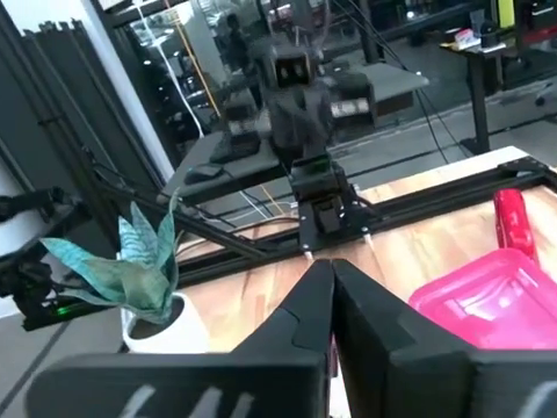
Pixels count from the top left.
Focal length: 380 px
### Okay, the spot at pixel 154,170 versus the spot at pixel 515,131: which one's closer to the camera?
the spot at pixel 515,131

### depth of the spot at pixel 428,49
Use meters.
~3.23 meters

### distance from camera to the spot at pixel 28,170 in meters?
~2.63 meters

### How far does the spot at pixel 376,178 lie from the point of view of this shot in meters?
~2.93 meters

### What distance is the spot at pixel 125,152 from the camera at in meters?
~3.17 meters

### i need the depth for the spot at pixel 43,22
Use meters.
~2.76 meters

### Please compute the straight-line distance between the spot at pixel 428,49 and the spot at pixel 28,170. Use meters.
~3.30 meters

